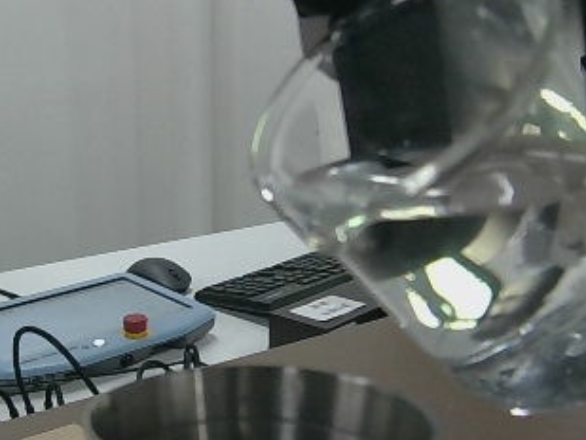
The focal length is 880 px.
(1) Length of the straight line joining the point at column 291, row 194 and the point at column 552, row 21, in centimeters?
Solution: Measured in 3D, the distance from the point at column 291, row 194 to the point at column 552, row 21 is 4.9 centimetres.
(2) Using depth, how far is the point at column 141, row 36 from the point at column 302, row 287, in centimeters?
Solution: As the crow flies, the point at column 141, row 36 to the point at column 302, row 287 is 178.8 centimetres.
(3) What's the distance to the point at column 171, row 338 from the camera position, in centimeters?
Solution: The depth at the point at column 171, row 338 is 100.7 centimetres.
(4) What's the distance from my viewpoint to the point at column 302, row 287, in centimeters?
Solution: The estimated depth of the point at column 302, row 287 from the camera is 119.4 centimetres.
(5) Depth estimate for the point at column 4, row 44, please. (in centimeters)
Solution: The depth of the point at column 4, row 44 is 253.7 centimetres.
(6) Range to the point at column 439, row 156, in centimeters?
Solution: From the lens, the point at column 439, row 156 is about 14.0 centimetres away.
